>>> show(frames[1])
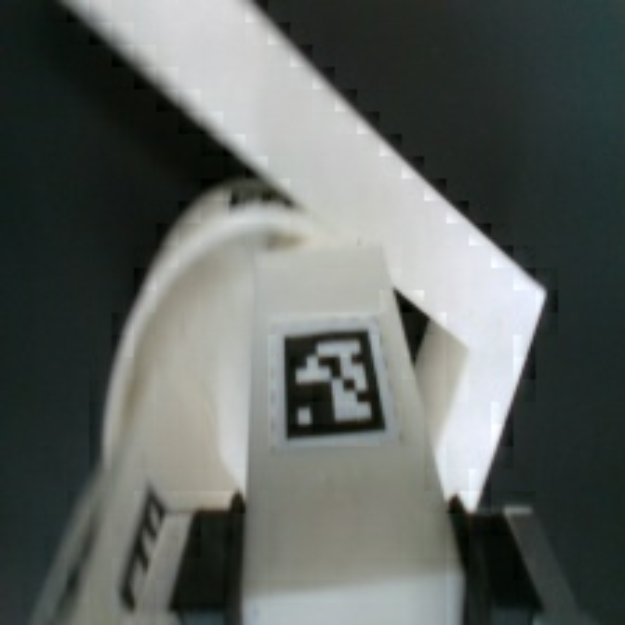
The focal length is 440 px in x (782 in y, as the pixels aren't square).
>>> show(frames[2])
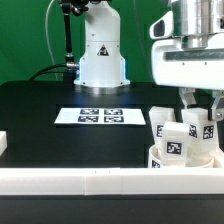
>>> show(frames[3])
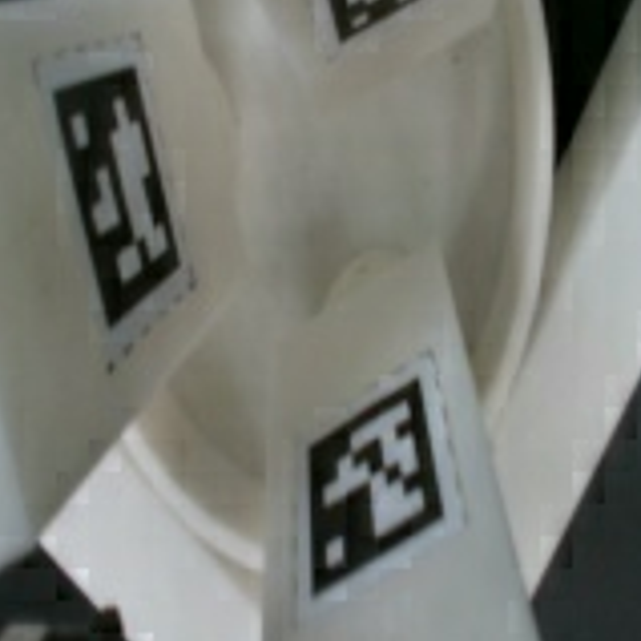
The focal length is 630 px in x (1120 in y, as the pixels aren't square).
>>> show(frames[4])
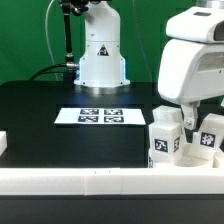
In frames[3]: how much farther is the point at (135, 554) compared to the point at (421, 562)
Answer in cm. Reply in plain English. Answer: My estimate is 5.9 cm.
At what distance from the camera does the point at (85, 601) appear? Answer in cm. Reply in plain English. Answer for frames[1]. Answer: The camera is 9.0 cm from the point at (85, 601).
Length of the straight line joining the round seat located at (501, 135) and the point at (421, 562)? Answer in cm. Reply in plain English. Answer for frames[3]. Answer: Around 7.7 cm, point to point.
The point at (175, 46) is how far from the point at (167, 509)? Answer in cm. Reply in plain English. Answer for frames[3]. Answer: I get 5.7 cm.
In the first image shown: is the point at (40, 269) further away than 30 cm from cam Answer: No
